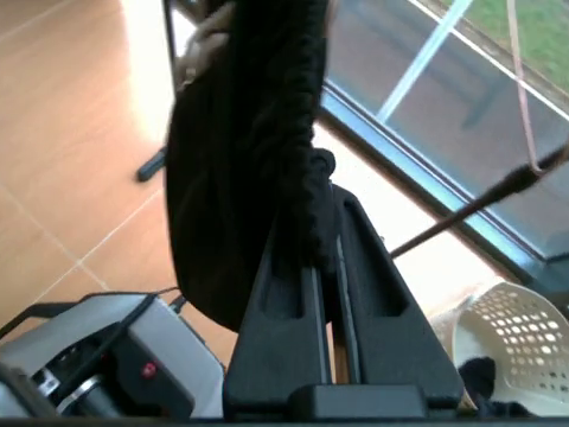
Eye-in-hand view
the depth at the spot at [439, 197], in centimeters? 138.3 centimeters
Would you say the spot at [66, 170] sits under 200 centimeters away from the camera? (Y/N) Y
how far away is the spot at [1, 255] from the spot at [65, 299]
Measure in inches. 9.2 inches
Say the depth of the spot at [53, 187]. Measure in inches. 48.2 inches
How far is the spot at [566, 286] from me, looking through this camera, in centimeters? 116.7 centimeters
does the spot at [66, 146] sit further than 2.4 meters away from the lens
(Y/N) N
